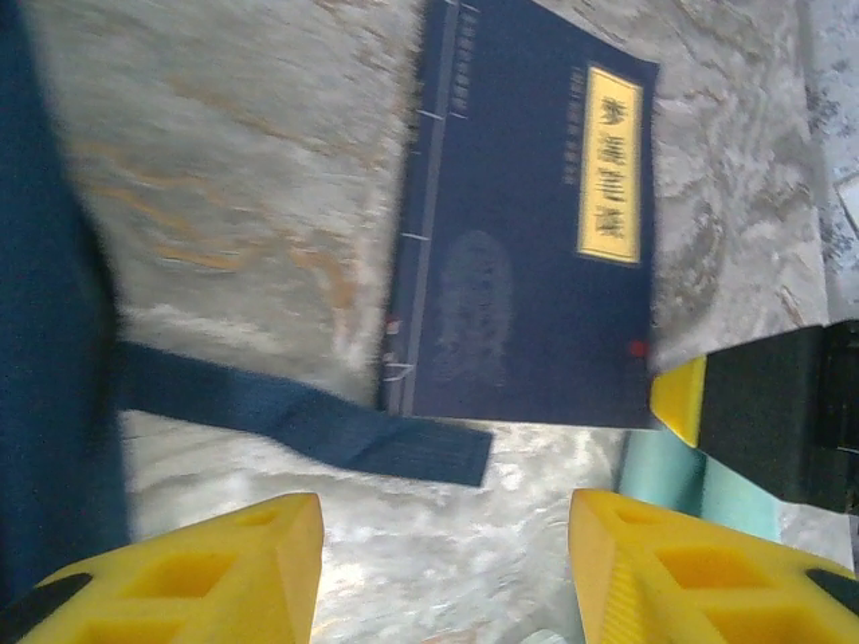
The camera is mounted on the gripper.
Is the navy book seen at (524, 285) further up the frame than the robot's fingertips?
yes
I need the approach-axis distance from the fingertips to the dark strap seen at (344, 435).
8.6 centimetres
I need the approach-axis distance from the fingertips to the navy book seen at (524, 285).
14.0 centimetres
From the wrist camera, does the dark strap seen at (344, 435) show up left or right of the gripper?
left
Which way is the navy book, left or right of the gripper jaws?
right
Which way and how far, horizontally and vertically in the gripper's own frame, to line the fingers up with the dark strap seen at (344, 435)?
left: 3.6 centimetres, down: 4.8 centimetres
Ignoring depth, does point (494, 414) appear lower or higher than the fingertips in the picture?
higher
